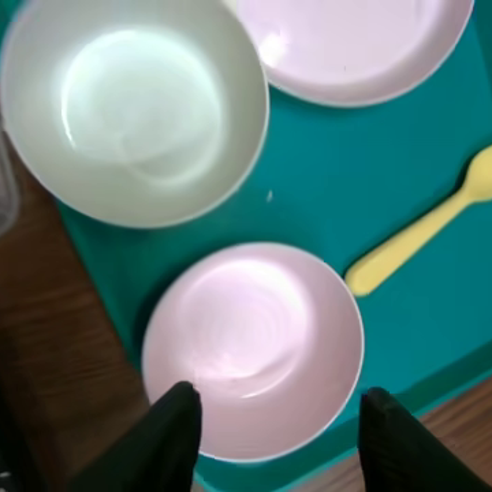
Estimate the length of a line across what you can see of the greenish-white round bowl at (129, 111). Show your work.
True span: about 11.8 cm
Edges: (3, 114), (268, 114)
Span in the image = 268 - 3 = 265 px
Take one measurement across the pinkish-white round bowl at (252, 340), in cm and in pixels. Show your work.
True span: about 11.8 cm
Edges: (184, 274), (327, 425)
Span in the image = sqrt((327 - 184)^2 + (425 - 274)^2) = 208 px
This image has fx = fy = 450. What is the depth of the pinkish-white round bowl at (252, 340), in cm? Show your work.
Distance from the camera = focal length * true span / span in the image = 450 * 11.8 / 208 = 25.5 cm
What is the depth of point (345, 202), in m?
0.29
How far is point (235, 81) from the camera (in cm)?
23.7
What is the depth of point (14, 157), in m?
0.23
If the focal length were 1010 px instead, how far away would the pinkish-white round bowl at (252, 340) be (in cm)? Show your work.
Distance from the camera = focal length * true span / span in the image = 1010 * 11.8 / 208 = 57.3 cm
